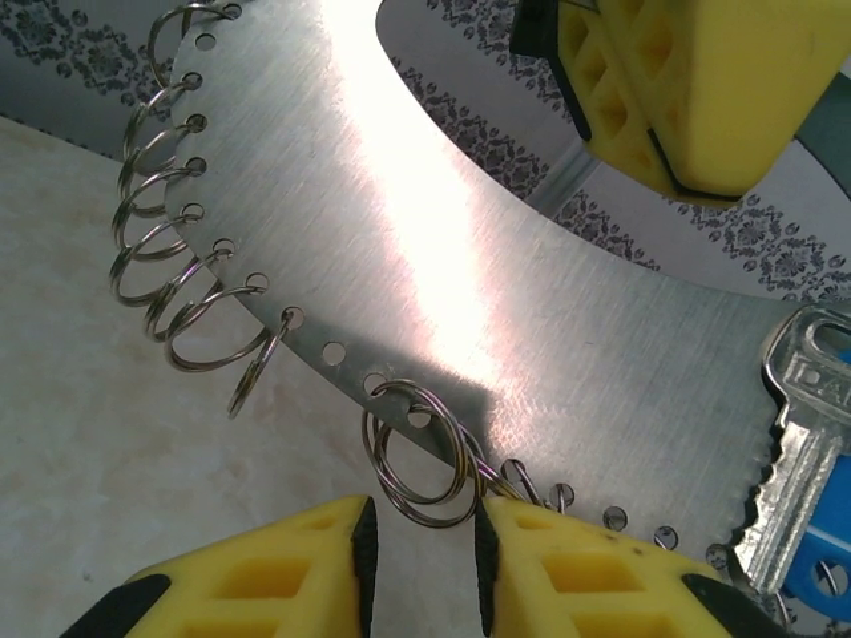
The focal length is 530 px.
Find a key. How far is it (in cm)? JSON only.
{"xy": [807, 375], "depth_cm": 9.3}
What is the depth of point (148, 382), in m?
0.374
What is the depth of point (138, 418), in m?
0.349
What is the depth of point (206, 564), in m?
0.067
